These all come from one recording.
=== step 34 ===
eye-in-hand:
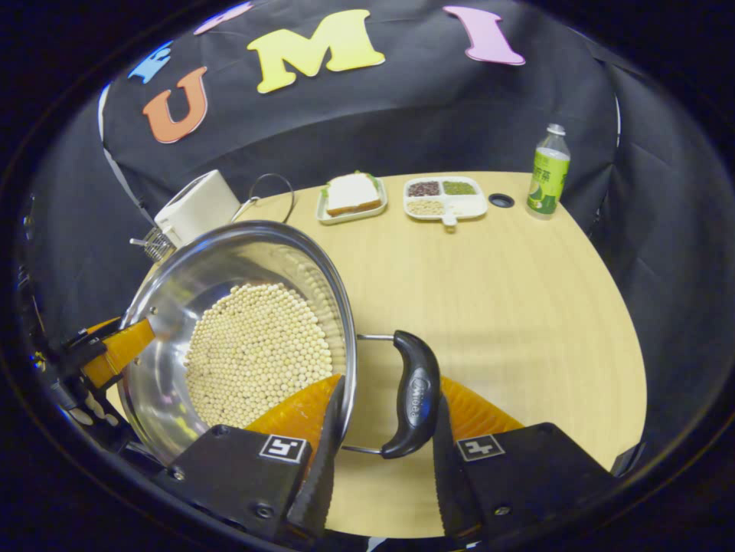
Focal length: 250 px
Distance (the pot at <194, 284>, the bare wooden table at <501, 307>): 382 millimetres
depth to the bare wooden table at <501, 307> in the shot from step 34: 284 millimetres
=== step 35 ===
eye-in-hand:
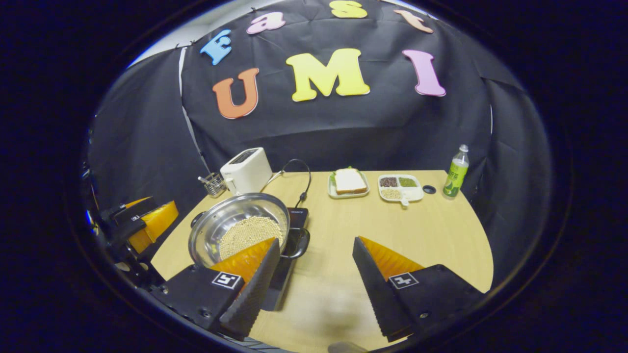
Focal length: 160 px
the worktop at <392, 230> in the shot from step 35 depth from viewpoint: 376 millimetres
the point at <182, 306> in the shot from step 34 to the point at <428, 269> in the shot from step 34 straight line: 341 millimetres
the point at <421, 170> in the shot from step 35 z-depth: 594 millimetres
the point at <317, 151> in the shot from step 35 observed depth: 785 millimetres
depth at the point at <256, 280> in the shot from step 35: 74 millimetres
